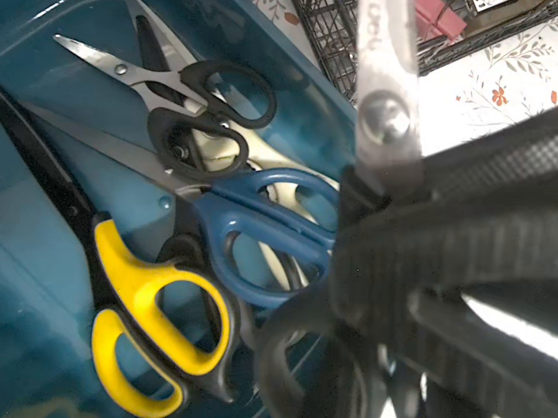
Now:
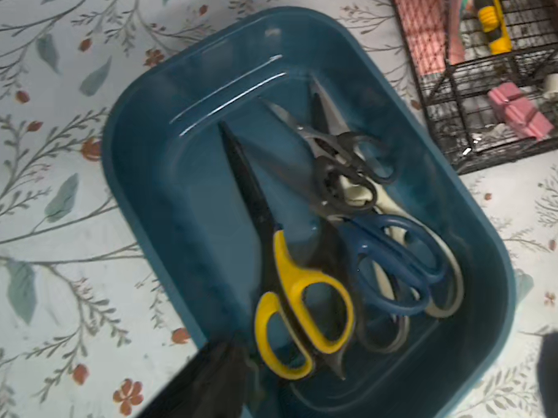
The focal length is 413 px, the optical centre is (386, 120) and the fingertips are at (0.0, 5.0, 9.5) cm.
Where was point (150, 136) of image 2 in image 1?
out of view
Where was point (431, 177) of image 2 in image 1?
[321, 110]
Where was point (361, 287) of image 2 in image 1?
[231, 279]
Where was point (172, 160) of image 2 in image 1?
out of view
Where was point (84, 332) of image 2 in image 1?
out of view
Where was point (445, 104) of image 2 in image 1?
[327, 11]
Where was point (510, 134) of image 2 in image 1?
[417, 40]
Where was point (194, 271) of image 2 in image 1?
out of view
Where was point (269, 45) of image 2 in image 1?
out of view
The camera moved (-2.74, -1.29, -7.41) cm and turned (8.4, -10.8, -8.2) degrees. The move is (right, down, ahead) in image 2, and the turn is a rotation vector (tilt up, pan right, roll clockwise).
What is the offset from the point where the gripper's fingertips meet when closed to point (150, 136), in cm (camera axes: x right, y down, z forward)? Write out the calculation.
In image 1: out of view, so can't triangulate
Depth by eye: about 26.9 cm
Right of the camera = (x - centre x) * depth / focal length = (150 - 386) * 26.9 / 413 = -15.4 cm
Down from the camera = (y - centre y) * depth / focal length = (136 - 120) * 26.9 / 413 = 1.0 cm
Offset = (right, down, depth) - fingertips = (-15.4, 1.0, 26.9) - (0.0, 5.0, 9.5) = (-15.4, -4.0, 17.4) cm
Between the fingers? no
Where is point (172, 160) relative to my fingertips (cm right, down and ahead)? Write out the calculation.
In image 1: out of view, so can't triangulate
Depth by eye: about 29.1 cm
Right of the camera = (x - centre x) * depth / focal length = (172 - 386) * 29.1 / 413 = -15.1 cm
Down from the camera = (y - centre y) * depth / focal length = (160 - 120) * 29.1 / 413 = 2.8 cm
Offset = (right, down, depth) - fingertips = (-15.1, 2.8, 29.1) - (0.0, 5.0, 9.5) = (-15.1, -2.2, 19.6) cm
Between the fingers? no
